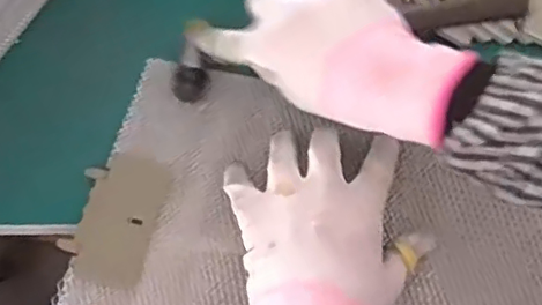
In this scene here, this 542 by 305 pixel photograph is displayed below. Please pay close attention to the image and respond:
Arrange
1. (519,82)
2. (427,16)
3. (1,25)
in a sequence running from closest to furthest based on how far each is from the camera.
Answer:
(519,82)
(427,16)
(1,25)

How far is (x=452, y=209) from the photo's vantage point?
0.46 metres

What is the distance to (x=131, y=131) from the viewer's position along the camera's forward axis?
48.4 centimetres

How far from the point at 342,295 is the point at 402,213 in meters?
0.10

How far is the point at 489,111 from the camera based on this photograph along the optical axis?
13.77 inches

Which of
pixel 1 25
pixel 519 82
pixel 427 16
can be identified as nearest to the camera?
pixel 519 82

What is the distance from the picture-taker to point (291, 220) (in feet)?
1.33

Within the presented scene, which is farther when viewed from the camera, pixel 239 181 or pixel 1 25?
pixel 1 25

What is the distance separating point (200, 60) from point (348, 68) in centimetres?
13.4

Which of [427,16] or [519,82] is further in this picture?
[427,16]

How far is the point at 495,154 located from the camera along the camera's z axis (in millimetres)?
350

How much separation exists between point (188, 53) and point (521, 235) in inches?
10.39

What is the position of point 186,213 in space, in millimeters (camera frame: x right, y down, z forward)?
(-57, 41, 462)

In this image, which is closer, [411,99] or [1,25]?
[411,99]

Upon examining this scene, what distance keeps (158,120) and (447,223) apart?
0.22 m

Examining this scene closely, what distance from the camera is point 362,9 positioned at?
0.41 m

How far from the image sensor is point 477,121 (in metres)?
0.35

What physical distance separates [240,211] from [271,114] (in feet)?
0.28

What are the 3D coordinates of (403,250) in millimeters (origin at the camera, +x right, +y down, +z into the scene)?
(84, 61, 422)

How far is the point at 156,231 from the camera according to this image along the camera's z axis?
458mm

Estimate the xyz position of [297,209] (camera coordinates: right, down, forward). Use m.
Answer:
(0.016, 0.034, 0.407)

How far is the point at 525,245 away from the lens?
1.458ft

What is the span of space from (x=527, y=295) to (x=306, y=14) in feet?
0.76
